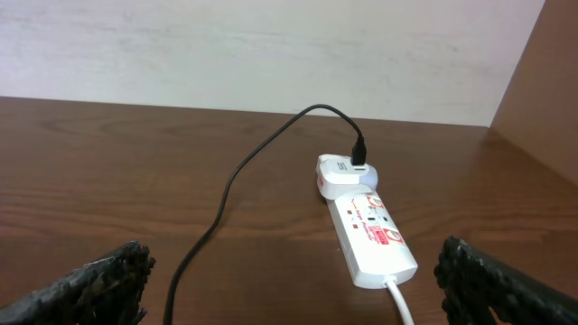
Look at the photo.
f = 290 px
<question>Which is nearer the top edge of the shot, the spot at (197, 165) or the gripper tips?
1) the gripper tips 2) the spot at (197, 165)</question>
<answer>2</answer>
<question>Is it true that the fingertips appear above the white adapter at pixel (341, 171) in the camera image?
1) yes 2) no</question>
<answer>2</answer>
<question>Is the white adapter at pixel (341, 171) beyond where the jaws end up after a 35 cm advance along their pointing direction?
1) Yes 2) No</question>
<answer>2</answer>
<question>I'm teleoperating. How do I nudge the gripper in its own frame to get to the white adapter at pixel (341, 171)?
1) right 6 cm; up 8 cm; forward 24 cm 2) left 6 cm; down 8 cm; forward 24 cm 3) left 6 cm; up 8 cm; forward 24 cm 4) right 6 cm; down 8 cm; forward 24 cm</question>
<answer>4</answer>
